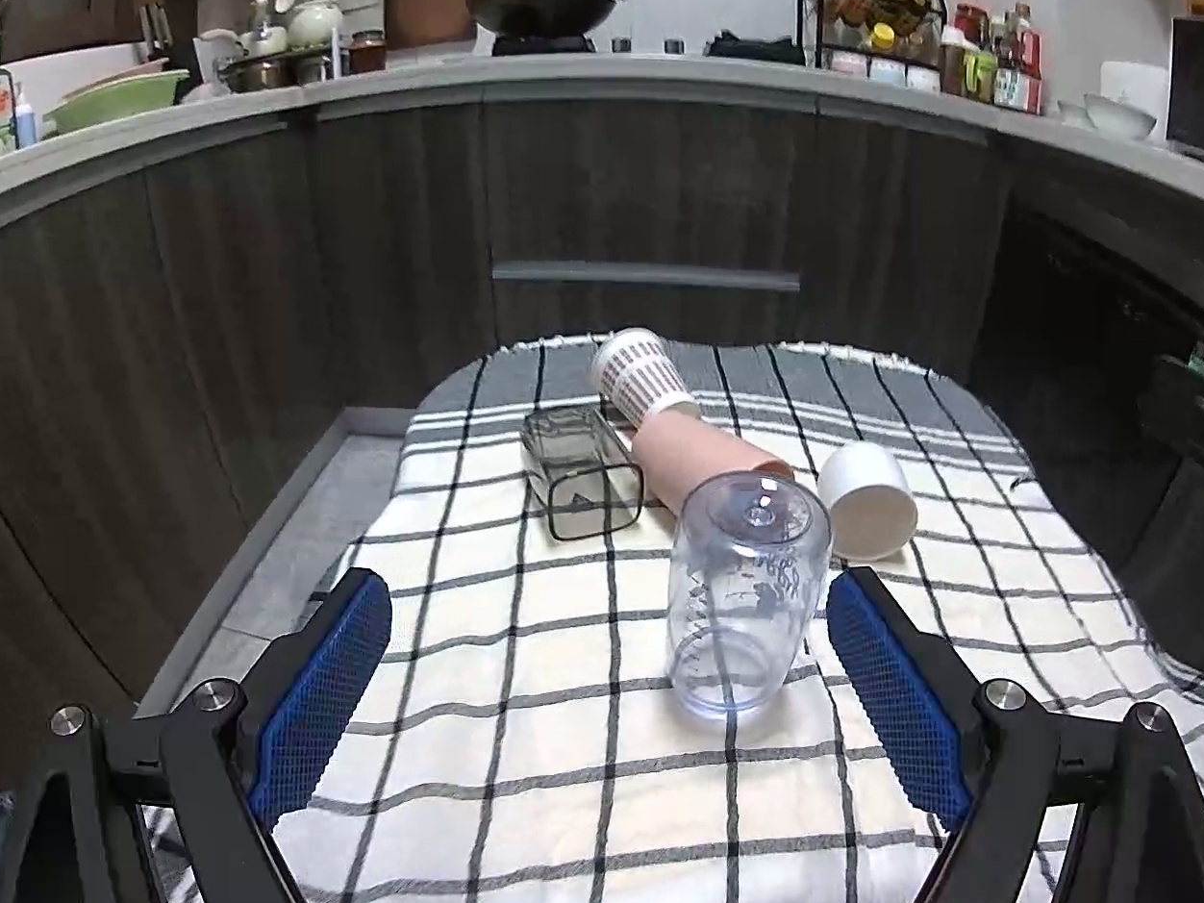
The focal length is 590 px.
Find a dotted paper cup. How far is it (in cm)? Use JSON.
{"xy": [634, 373], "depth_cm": 50.1}
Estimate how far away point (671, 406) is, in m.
0.473
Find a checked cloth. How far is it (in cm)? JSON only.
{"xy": [521, 829], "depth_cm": 22.2}
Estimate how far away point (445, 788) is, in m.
0.237
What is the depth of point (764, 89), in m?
0.897
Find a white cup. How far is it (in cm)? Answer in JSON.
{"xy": [864, 487], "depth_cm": 35.5}
